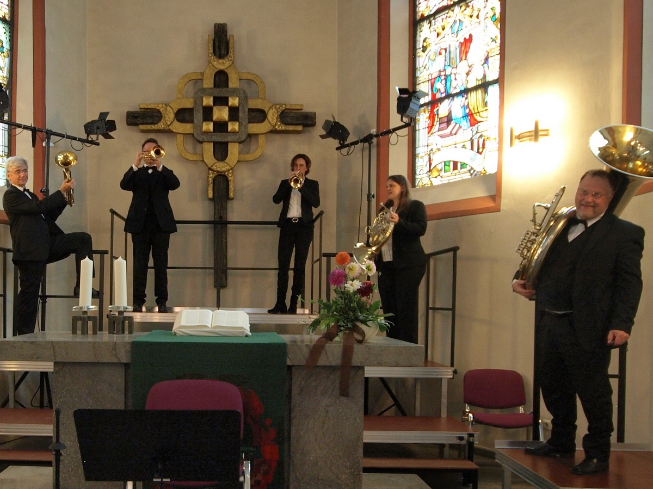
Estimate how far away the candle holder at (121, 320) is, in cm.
341.0
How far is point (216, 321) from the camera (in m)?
3.36
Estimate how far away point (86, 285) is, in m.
3.26
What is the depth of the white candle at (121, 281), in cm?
331.6
